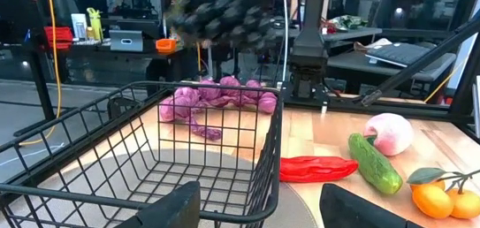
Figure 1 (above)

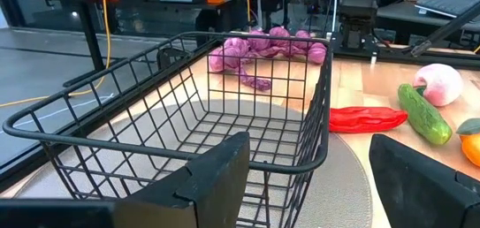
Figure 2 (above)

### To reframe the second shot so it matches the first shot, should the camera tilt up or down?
Up

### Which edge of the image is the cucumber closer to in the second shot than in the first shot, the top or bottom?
Top

